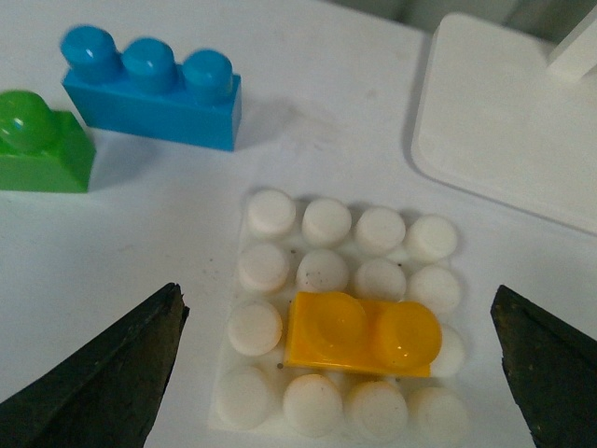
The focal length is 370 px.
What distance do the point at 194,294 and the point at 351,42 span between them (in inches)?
9.80

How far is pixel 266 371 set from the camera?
0.186 m

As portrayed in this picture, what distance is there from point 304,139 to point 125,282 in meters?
0.148

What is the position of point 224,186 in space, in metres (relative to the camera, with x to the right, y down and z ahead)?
(-0.047, -0.027, 0.236)

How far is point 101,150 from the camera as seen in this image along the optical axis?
0.760 ft

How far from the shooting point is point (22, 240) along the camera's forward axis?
0.658ft

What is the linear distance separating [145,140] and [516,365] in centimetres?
23.2

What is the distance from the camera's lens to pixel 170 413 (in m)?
0.180

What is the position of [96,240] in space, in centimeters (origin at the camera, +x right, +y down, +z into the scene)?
(-11.3, 0.6, 20.7)

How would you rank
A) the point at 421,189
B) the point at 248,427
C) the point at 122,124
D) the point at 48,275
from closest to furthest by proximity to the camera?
the point at 248,427 < the point at 48,275 < the point at 122,124 < the point at 421,189

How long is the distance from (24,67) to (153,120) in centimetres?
11.2

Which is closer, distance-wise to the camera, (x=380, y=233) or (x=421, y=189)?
(x=380, y=233)

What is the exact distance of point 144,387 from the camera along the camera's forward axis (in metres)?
0.080

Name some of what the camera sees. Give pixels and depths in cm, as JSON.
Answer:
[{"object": "yellow block", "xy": [363, 332], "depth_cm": 15.3}]

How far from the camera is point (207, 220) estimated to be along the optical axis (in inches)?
8.85

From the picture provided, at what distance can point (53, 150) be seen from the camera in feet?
0.606

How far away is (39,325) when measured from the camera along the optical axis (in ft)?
0.603

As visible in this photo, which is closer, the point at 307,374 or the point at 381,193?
the point at 307,374
